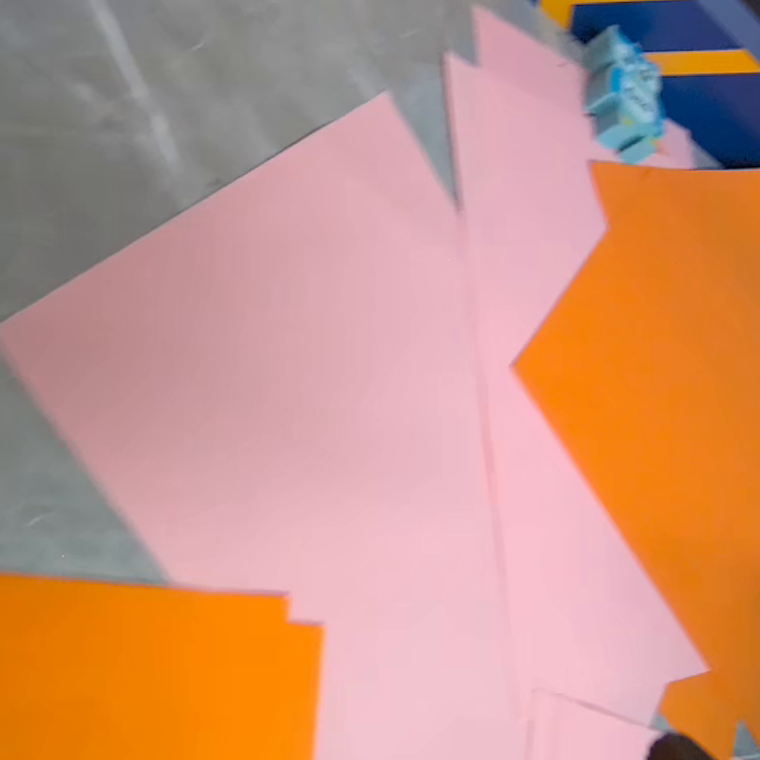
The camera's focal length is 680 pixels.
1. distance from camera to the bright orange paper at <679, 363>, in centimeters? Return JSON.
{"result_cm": 40.4}
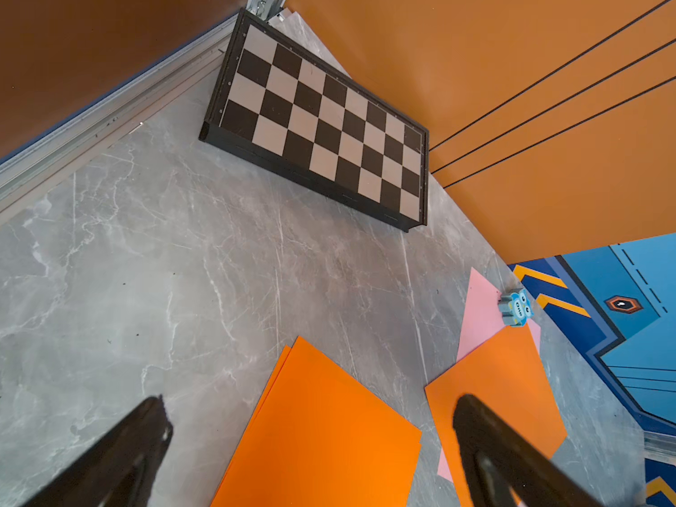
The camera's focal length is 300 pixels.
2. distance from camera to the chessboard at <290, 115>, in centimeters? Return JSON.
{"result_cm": 35.6}
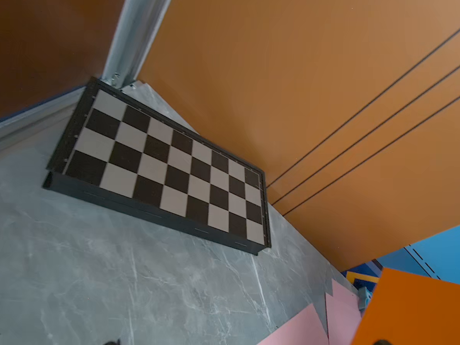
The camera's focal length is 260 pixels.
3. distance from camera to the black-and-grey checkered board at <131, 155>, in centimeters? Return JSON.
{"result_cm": 33.6}
